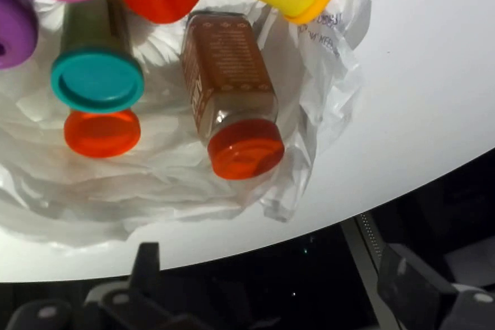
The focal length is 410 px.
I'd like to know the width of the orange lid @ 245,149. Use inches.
around 1.7 in

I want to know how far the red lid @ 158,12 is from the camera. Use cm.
around 22.3 cm

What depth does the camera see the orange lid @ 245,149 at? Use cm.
around 23.8 cm

